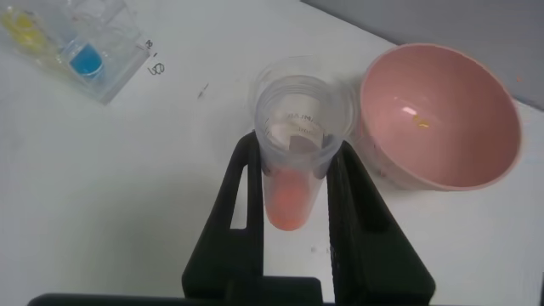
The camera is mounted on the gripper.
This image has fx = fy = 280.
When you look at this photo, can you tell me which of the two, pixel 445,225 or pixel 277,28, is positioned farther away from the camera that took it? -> pixel 277,28
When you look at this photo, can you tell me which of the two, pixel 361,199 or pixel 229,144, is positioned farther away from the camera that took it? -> pixel 229,144
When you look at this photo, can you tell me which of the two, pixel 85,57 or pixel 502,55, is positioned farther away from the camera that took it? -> pixel 502,55
